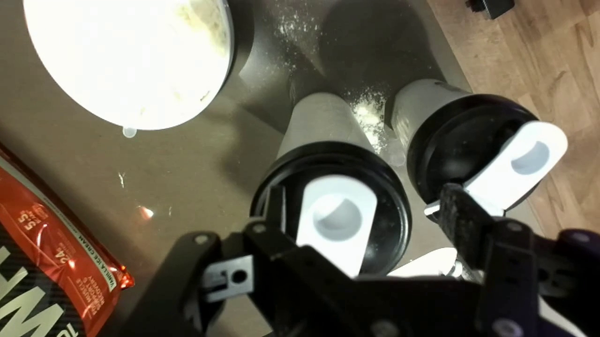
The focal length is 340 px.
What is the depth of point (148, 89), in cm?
30.3
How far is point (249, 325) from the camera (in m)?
0.525
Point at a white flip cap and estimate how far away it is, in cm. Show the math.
Pixel: (338, 198)
Endpoints: (300, 214), (370, 231)
Apparent size = sqrt((370 - 300)^2 + (231 - 214)^2) = 72 px
True size: about 3.5 cm
Depth = focal length * true size / apparent size = 340 * 3.5 / 72 = 16.5 cm
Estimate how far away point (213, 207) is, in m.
0.430
